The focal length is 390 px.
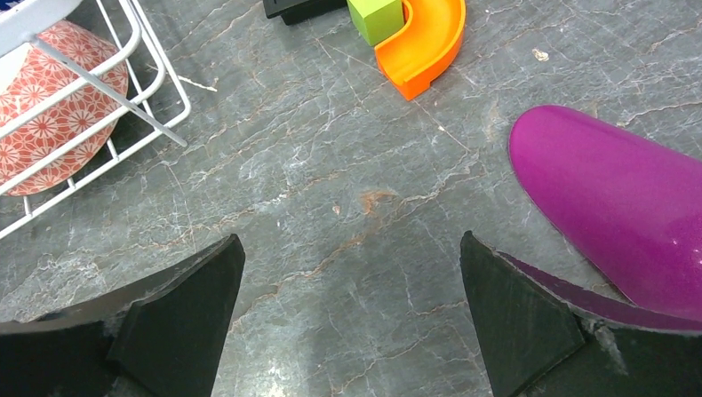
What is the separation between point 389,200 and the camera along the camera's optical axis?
0.666ft

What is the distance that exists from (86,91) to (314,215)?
0.144 metres

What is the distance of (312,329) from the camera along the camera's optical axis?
0.188m

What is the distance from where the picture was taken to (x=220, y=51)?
0.267 metres

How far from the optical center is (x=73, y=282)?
22.6 centimetres

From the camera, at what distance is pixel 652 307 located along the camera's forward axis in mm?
149

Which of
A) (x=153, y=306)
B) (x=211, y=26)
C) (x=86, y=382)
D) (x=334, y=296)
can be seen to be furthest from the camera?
(x=211, y=26)

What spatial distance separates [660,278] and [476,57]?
0.476 feet

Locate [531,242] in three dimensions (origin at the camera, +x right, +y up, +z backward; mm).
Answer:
(86, -21, -181)

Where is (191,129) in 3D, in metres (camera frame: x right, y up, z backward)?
(-0.103, 0.045, -0.248)

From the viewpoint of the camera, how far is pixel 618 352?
0.197 feet

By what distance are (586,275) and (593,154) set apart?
54 millimetres

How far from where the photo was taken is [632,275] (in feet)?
0.492

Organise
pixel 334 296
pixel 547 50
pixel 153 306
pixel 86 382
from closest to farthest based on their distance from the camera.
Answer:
pixel 86 382 → pixel 153 306 → pixel 334 296 → pixel 547 50

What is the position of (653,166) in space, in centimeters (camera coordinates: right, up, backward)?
(12.1, 1.3, -15.1)

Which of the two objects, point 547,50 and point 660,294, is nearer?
point 660,294

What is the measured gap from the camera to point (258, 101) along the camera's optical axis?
24.4cm

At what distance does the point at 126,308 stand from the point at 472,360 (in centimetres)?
14.3

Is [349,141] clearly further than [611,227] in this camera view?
Yes

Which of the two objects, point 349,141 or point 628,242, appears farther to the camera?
point 349,141

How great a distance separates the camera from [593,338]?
0.218ft

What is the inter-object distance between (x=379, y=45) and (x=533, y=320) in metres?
0.174

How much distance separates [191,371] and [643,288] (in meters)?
0.165
